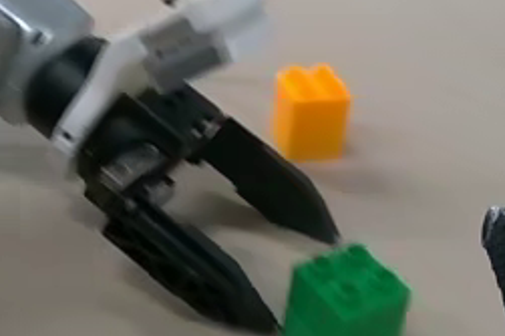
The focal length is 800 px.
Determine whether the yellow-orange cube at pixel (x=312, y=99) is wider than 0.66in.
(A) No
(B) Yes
B
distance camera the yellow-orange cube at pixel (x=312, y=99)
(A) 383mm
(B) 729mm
A
